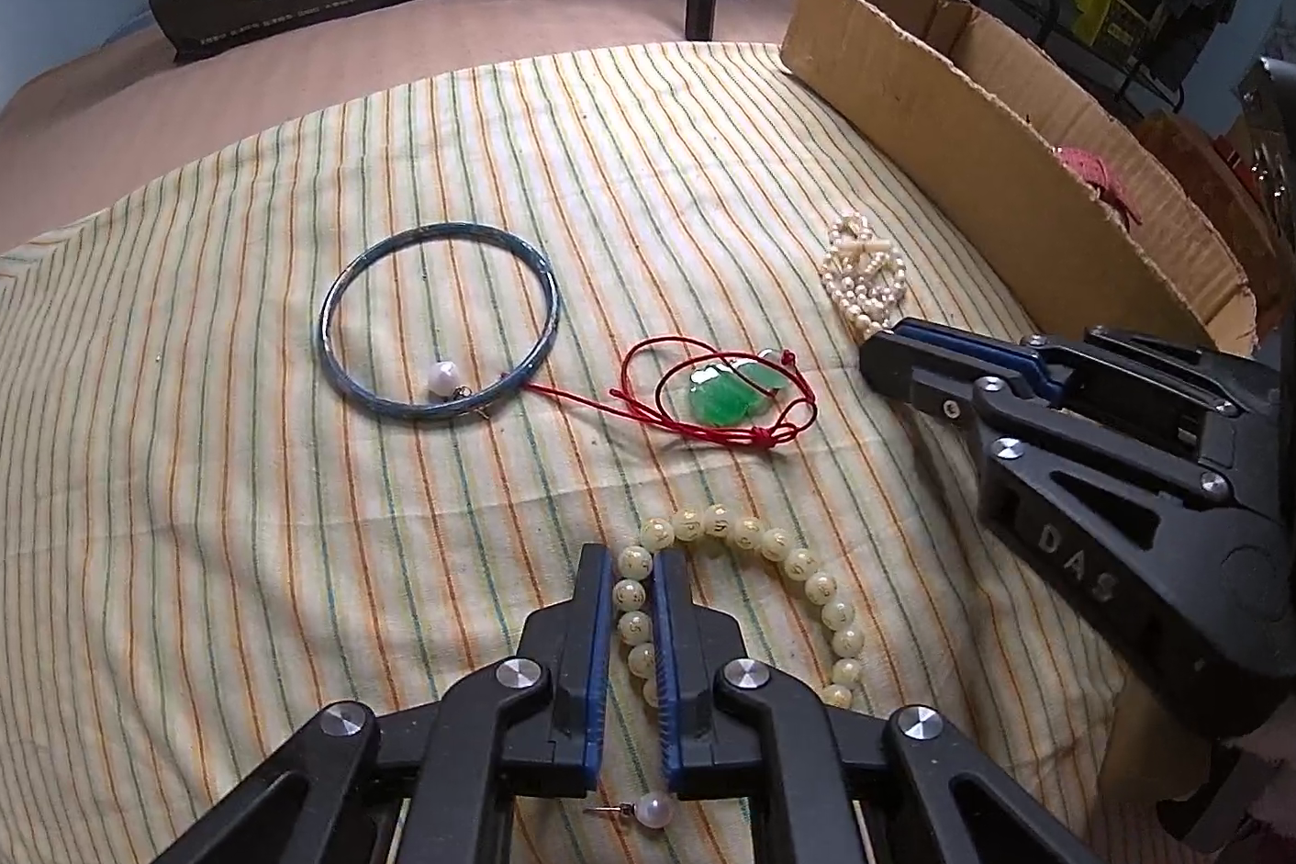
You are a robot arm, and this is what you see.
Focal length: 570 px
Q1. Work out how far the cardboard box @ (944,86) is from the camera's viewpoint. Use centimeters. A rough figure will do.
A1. 16 cm.

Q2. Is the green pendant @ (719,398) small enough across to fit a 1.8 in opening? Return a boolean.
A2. True

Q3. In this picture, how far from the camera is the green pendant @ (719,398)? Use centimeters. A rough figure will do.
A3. 15 cm.

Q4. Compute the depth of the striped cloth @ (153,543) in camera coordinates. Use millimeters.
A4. 107 mm.

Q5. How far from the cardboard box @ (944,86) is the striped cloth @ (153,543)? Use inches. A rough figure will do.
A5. 12 in.

